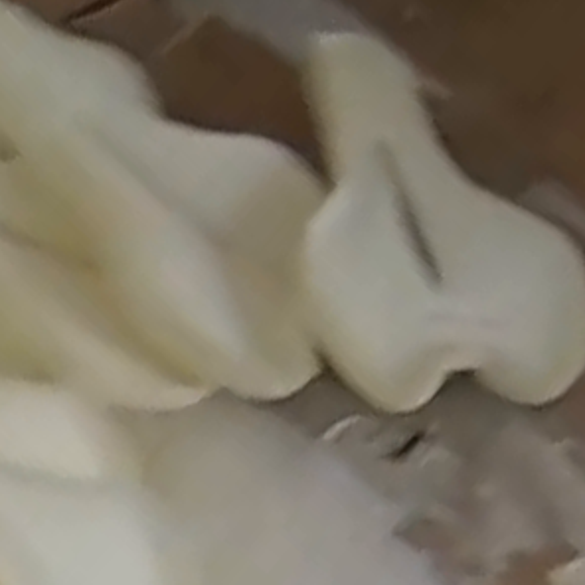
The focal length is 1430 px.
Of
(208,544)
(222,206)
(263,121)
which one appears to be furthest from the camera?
(263,121)

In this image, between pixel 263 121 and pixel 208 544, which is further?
pixel 263 121

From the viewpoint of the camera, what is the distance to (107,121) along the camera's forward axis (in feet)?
2.396

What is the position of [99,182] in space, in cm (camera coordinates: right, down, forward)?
(-9.6, -5.5, 71.7)

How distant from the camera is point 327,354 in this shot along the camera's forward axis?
2.303ft

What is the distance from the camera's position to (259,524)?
67.9 centimetres

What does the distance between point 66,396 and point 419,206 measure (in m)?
0.221

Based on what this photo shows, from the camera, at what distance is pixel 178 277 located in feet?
2.325

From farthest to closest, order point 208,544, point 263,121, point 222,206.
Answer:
point 263,121
point 222,206
point 208,544

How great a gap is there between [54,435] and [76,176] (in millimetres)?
147

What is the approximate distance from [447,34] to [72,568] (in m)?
0.478

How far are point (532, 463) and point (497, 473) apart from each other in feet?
0.061

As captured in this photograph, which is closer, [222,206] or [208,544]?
[208,544]

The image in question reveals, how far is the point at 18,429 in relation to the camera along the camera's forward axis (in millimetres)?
618

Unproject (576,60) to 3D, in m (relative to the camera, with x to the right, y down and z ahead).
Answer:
(0.180, -0.148, 0.900)

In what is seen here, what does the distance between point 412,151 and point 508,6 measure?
0.184 meters

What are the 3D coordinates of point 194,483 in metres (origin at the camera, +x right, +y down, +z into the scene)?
(-0.046, 0.090, 0.678)

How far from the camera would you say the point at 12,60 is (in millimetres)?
713

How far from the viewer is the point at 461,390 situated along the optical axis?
72.9 cm

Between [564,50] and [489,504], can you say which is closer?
[489,504]

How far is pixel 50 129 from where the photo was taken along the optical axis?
0.713 m

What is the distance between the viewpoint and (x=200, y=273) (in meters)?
0.712

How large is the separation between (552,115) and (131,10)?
0.283m
